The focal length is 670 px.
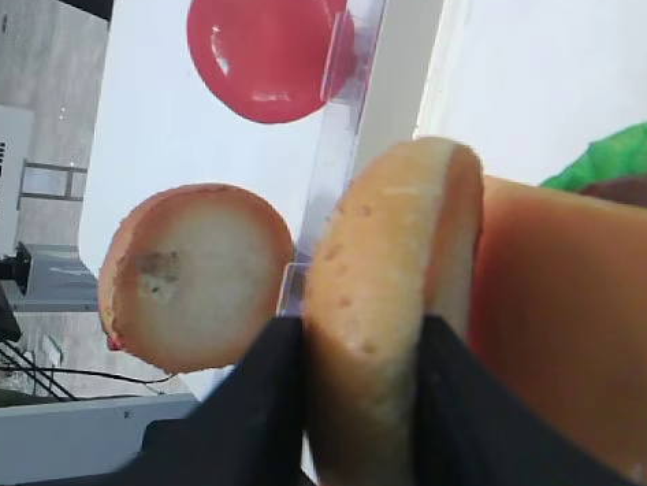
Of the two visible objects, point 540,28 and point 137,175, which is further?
point 137,175

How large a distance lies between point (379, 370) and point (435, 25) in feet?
0.68

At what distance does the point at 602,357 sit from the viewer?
15.1cm

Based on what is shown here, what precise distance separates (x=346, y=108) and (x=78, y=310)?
3.731 feet

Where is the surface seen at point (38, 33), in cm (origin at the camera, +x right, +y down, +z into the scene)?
(-208.4, -154.1, 501.7)

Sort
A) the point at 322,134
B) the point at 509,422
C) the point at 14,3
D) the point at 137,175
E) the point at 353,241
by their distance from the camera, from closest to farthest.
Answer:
the point at 509,422
the point at 353,241
the point at 322,134
the point at 137,175
the point at 14,3

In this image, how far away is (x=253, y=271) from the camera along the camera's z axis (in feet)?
1.09

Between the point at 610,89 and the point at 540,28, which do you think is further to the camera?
the point at 540,28

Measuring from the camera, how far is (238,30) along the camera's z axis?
28.6 cm

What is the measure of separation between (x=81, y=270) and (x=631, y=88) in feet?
3.75

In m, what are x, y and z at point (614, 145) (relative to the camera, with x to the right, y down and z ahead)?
(0.083, -0.028, 0.186)

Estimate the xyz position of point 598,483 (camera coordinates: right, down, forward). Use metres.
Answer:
(0.028, 0.024, 0.067)

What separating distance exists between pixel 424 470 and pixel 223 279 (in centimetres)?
23.0

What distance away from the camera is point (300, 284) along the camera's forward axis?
315mm

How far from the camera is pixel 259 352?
0.10 metres

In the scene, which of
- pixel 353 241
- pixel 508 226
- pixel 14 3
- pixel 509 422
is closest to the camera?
pixel 509 422

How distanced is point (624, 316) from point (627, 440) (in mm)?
27

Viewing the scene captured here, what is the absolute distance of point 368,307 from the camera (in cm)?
10.7

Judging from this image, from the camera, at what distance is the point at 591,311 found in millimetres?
154

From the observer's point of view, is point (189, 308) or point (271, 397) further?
point (189, 308)

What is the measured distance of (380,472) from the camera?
0.357ft

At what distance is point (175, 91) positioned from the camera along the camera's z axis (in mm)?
520

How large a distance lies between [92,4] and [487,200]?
211.0cm
